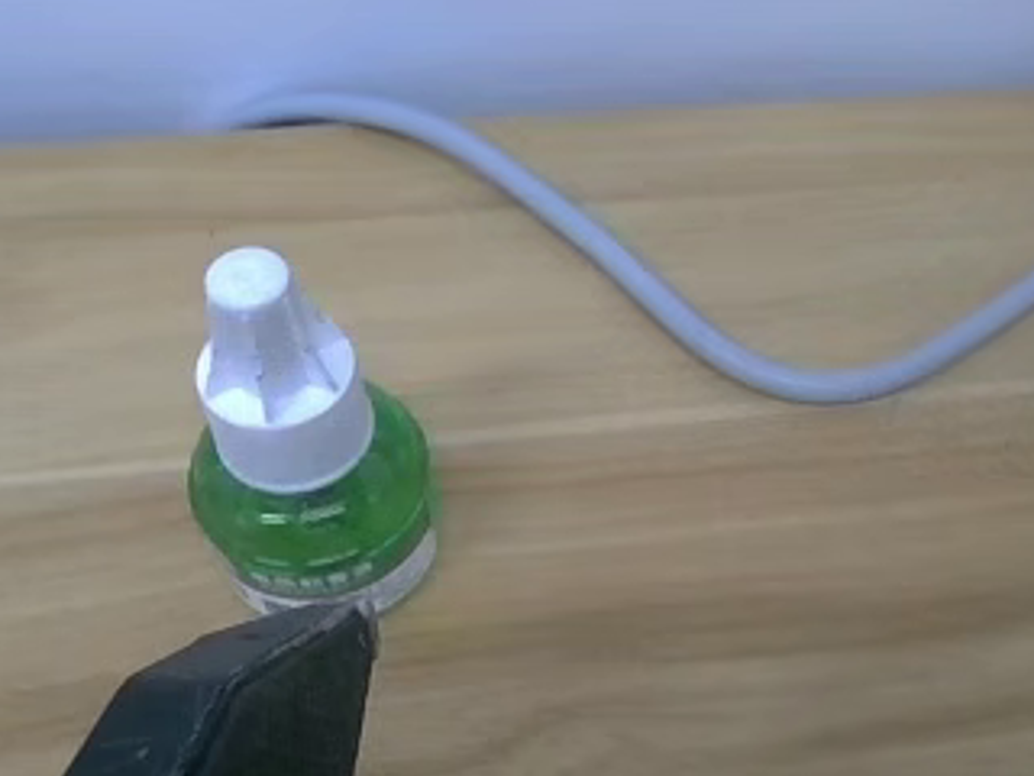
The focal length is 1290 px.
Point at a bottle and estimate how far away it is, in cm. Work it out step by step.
Pixel: (311, 483)
Opposite edges: (208, 430), (418, 430)
Size in the image = 418 - 208 = 210 px
Physical size ~ 3.6 cm
Depth = focal length * physical size / size in the image = 1290 * 3.6 / 210 = 22.1 cm
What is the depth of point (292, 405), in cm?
20.3
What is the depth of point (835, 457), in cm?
26.8
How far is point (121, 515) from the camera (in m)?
0.25
